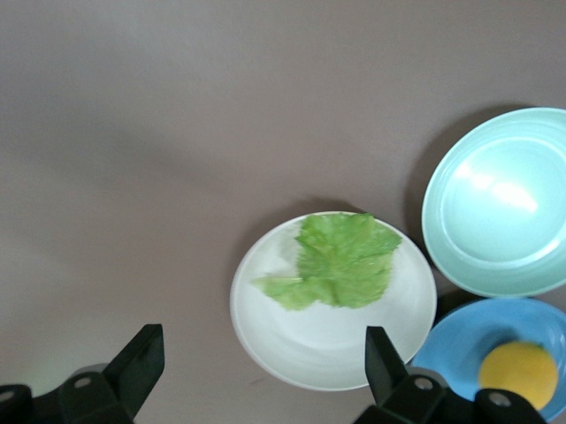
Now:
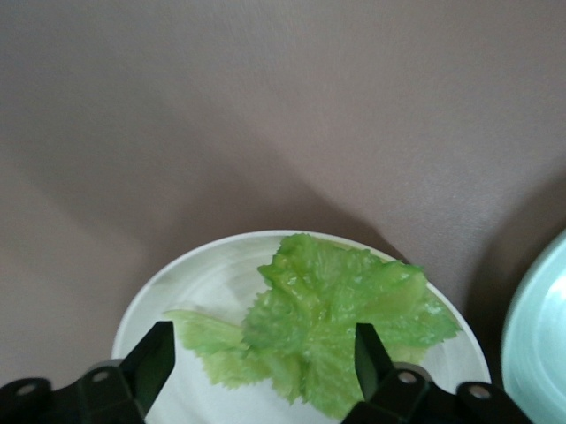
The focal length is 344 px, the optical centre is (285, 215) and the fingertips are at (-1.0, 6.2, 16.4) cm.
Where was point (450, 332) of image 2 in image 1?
[396, 240]
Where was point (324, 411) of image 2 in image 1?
[350, 305]
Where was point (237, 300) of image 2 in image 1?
[287, 262]
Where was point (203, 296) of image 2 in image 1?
[268, 266]
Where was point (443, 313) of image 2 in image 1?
[387, 230]
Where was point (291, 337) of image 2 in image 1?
[321, 271]
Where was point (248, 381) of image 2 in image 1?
[305, 303]
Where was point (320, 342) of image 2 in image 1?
[337, 269]
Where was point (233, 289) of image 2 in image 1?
[283, 257]
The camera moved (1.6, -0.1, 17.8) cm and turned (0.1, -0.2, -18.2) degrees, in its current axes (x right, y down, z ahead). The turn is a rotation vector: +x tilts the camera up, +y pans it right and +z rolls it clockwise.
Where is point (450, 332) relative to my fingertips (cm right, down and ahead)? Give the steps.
Same point in image 1: (396, 240)
Lens distortion: small
With the camera's turn undone = (396, 240) rotated by (-0.1, 0.2, 18.2) degrees = (384, 274)
Shift in x = 384 − 450 = -66 px
Pixels from centre = 384 − 285 = 99 px
Depth = (focal length × move right − pixels from centre × move ahead) ÷ shift = (344 × 1.6 − 99 × 17.8) ÷ (-66) = (550.4 − 1762.2) ÷ (-66) = -1211.8 ÷ (-66) = 18.4 cm
Right of the camera = (x − centre x) × depth ÷ focal length = (450 − 285) × 18.4 ÷ 344 = 8.8 cm
Down from the camera = (y − centre y) × depth ÷ focal length = (332 − 215) × 18.4 ÷ 344 = 6.3 cm
From the fingertips = (right, down, depth) − fingertips = (8.8, 6.3, 18.4) − (-1.0, 6.2, 16.4) = (9.8, 0.1, 2.0) cm
Between the fingers? no
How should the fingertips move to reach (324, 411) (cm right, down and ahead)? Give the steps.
Same point in image 1: (350, 305)
Lens distortion: small
With the camera's turn undone = (350, 305) rotated by (-0.1, 0.2, 18.2) degrees = (320, 322)
Shift in y = 322 − 411 = -89 px
Pixels from centre = 322 − 215 = 107 px
Depth = (focal length × move down − pixels from centre × move ahead) ÷ shift = (344 × (-0.1) − 107 × 17.8) ÷ (-89) = (-34.4 − 1904.6) ÷ (-89) = -1939 ÷ (-89) = 21.8 cm
Right of the camera = (x − centre x) × depth ÷ focal length = (324 − 285) × 21.8 ÷ 344 = 2.5 cm
Down from the camera = (y − centre y) × depth ÷ focal length = (411 − 215) × 21.8 ÷ 344 = 12.4 cm
From the fingertips = (right, down, depth) − fingertips = (2.5, 12.4, 21.8) − (-1.0, 6.2, 16.4) = (3.5, 6.2, 5.4) cm
Between the fingers? no
